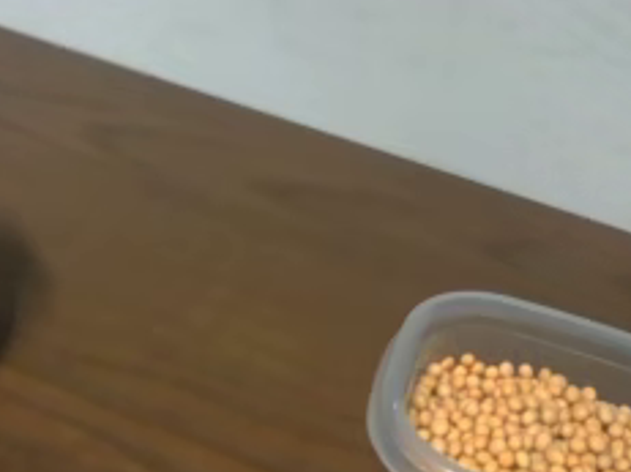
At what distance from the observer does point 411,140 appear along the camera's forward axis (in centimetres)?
62.1

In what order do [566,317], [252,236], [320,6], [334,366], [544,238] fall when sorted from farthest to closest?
[320,6] → [544,238] → [252,236] → [334,366] → [566,317]

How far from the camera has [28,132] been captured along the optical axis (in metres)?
0.547

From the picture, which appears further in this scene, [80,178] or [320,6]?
[320,6]

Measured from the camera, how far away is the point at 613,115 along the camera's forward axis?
0.575 meters

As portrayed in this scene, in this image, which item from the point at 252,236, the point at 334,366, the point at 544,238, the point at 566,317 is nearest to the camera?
the point at 566,317

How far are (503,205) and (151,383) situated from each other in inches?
11.96

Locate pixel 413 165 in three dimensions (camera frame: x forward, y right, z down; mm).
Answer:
(621, 70, -49)

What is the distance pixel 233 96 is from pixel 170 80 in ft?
0.144

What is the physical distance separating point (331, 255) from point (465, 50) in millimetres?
186

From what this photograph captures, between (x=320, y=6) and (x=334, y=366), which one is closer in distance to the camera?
(x=334, y=366)

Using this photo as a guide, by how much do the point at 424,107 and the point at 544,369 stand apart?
0.311 meters

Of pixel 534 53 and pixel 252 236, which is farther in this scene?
pixel 534 53

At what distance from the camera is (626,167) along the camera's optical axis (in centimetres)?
58.7

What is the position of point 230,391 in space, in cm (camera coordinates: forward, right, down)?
(37.5, -3.3, 6.4)

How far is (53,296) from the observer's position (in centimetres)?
41.2

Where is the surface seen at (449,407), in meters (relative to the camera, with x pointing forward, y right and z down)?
(0.307, 0.047, 0.060)

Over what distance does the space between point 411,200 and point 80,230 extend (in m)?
0.202

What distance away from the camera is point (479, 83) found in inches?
23.24

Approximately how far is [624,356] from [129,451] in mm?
188

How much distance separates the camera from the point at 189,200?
20.22 inches

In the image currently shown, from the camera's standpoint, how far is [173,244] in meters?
0.470

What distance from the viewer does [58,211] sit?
0.477 metres
